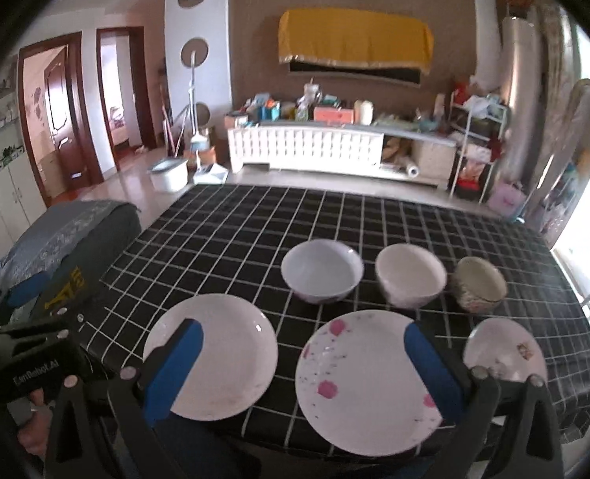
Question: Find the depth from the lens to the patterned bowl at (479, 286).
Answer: 282 mm

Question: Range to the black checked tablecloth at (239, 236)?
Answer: 460 mm

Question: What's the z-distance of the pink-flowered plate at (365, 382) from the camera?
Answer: 227 mm

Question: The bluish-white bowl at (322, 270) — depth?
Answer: 353 mm

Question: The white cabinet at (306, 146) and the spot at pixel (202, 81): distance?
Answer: 1131 mm

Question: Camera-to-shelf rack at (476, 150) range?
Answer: 1234 mm

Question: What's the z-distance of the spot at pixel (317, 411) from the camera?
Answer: 193 mm

